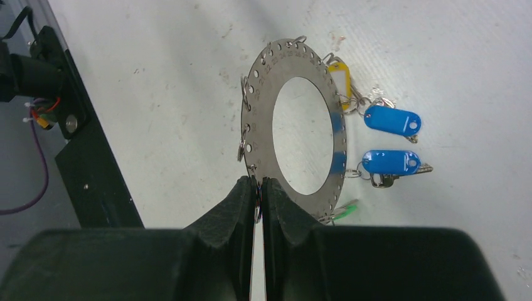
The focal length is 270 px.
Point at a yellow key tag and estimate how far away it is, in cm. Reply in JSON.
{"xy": [339, 69], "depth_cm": 26.4}
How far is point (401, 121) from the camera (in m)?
0.241
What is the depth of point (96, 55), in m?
0.425
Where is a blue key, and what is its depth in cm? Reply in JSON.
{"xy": [383, 162], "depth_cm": 25.0}
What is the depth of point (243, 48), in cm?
31.4
